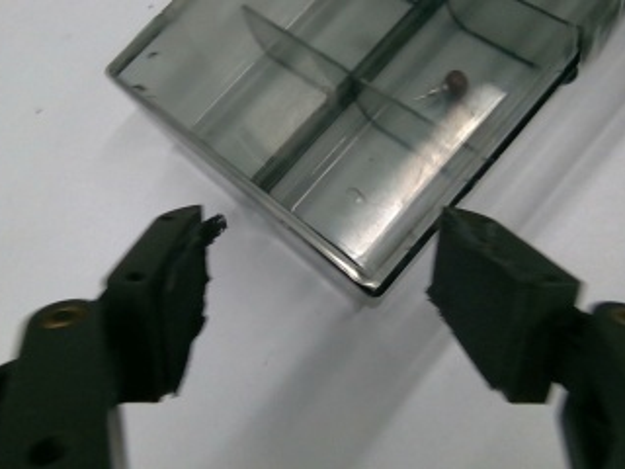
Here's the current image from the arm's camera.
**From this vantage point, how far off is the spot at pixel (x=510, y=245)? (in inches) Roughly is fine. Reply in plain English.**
Its depth is about 3 inches.

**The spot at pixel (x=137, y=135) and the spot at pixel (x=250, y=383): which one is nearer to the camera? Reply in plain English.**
Pretty sure it's the spot at pixel (x=250, y=383).

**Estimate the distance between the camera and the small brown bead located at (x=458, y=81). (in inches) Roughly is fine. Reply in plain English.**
Looks like 7 inches.

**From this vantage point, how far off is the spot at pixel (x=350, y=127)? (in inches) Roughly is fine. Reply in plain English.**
I'd estimate 7 inches.

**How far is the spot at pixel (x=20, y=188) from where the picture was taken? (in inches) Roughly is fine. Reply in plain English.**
Depth: 8 inches.

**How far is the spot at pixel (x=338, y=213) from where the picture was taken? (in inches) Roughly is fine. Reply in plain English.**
7 inches, roughly.

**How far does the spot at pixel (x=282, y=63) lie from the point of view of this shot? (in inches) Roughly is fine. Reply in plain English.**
About 8 inches from the camera.

